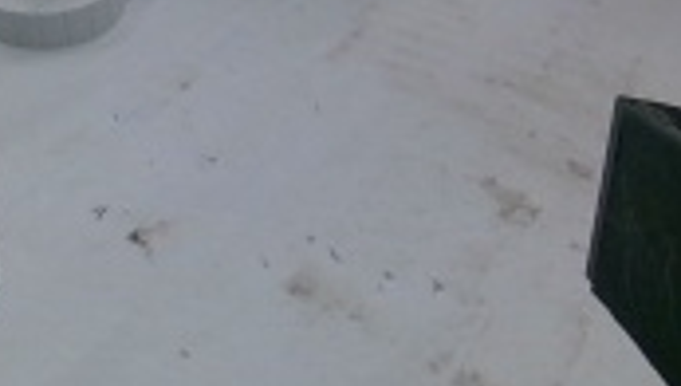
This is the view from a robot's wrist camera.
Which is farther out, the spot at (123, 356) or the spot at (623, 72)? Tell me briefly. The spot at (623, 72) sits farther back.
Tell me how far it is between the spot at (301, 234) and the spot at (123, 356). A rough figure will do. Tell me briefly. The distance is about 66 millimetres.
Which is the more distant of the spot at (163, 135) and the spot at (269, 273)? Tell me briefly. The spot at (163, 135) is further.
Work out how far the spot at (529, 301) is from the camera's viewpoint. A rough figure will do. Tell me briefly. Close to 249 millimetres.
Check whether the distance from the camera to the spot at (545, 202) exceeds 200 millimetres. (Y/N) Y.
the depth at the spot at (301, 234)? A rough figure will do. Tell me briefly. Depth: 258 millimetres.
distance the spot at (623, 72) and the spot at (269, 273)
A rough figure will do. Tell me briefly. Close to 171 millimetres.
